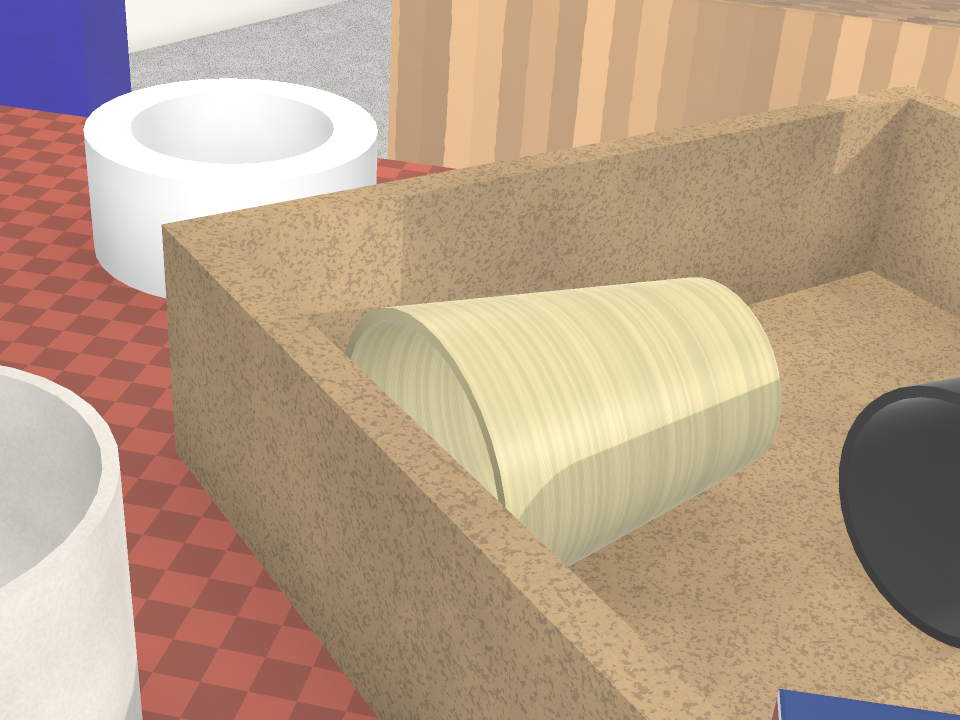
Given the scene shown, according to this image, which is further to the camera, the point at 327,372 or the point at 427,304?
the point at 427,304

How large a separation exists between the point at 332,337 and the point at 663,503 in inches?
4.61

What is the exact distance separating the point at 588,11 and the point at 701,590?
1.444 meters

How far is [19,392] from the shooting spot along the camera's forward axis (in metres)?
0.258

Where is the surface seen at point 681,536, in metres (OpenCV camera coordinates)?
(0.057, 0.050, 0.375)

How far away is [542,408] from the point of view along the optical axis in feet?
0.997

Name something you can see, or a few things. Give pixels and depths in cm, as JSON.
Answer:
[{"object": "cup", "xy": [584, 397], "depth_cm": 31.2}]

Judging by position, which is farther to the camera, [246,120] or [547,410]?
[246,120]

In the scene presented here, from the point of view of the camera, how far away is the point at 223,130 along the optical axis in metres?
0.544

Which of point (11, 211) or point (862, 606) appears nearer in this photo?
point (862, 606)

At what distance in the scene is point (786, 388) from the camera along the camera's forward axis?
1.474 feet

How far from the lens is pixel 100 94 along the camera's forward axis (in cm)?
136.9

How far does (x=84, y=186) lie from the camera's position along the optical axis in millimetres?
565

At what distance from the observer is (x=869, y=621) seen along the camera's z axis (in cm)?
34.9

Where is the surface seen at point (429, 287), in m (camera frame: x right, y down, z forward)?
(-0.016, -0.022, 0.410)

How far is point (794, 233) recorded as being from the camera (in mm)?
496

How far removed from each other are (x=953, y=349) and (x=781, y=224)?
76mm

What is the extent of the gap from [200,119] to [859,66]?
130.3cm
